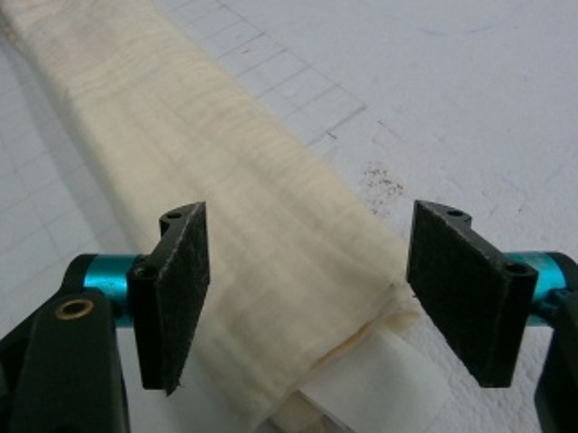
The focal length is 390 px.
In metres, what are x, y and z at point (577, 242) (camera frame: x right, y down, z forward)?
(0.101, 0.009, 0.142)

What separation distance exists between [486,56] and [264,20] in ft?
0.388

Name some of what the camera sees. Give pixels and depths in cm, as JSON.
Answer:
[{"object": "cloth", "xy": [248, 181], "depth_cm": 15.0}]

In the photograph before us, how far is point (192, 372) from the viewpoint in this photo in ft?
0.352

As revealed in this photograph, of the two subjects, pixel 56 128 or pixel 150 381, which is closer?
pixel 150 381

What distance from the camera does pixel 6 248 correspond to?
0.151 meters

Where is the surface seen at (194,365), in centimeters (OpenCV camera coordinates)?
(-2.6, 4.1, 10.8)

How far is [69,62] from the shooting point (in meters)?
0.191

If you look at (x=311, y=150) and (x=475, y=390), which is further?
(x=311, y=150)

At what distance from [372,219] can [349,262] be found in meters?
0.022

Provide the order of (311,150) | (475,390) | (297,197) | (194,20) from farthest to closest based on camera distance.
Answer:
(194,20)
(311,150)
(297,197)
(475,390)

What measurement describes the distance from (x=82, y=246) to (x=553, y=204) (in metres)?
0.180

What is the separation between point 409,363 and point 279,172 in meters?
0.079

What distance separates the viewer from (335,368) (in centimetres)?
10.1

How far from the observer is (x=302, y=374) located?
0.095 metres

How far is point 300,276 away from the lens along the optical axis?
11.7 cm

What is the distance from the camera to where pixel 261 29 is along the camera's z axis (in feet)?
0.717

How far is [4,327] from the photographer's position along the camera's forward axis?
0.134 meters
